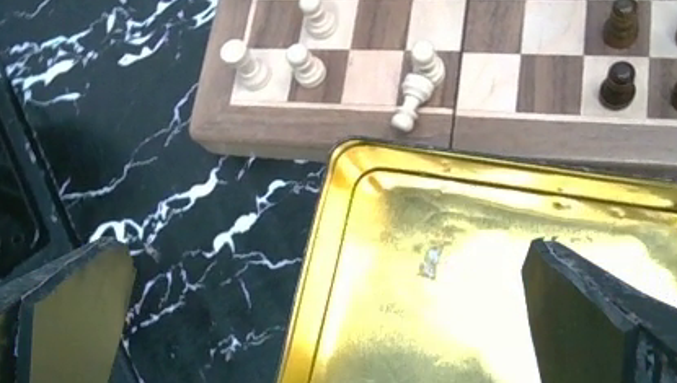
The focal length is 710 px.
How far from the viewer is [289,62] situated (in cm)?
35.1

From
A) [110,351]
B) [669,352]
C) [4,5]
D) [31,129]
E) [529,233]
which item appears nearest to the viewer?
[669,352]

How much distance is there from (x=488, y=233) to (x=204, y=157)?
16.7 cm

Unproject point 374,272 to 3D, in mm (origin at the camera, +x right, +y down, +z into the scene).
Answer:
(18, 41, 356)

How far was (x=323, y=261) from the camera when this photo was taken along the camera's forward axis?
33.8 cm

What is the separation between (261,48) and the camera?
38.7cm

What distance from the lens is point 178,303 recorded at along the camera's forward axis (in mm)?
386

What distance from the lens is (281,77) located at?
0.38 metres

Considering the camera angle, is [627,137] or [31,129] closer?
[627,137]

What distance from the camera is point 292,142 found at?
1.201 feet

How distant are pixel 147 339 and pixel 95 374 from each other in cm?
26.4

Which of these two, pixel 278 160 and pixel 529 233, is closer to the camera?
pixel 529 233

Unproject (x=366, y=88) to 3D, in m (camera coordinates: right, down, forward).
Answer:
(0.014, -0.053, 0.361)

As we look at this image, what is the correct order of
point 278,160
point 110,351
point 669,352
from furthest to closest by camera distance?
point 278,160 → point 110,351 → point 669,352

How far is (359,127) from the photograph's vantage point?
35.6cm

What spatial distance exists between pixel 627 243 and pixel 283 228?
0.567 feet

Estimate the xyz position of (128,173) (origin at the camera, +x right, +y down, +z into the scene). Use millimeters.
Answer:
(-123, -11, 419)

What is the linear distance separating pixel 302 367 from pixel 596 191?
0.515 feet

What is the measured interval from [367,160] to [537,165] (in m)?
0.08

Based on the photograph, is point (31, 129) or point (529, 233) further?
point (31, 129)

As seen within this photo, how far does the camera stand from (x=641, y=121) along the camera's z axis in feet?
1.04

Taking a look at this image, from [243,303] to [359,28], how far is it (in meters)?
0.16

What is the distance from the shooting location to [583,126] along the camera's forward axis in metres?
0.32
